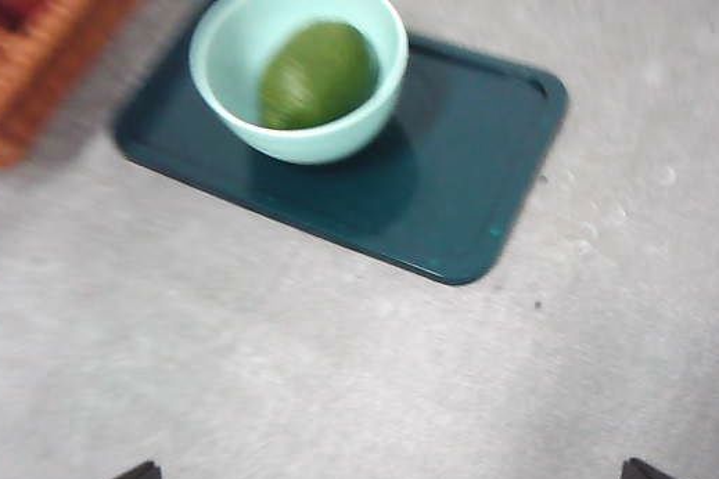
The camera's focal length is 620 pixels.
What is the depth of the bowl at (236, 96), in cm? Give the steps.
True size: about 11.2 cm
Edge pixels: (194, 82), (402, 82)
Size in the image = 402 - 194 = 208 px
Distance from the camera = focal length * true size / size in the image = 620 * 11.2 / 208 = 33.4 cm
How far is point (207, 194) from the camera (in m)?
0.397
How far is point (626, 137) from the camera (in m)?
0.393
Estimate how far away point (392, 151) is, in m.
0.397
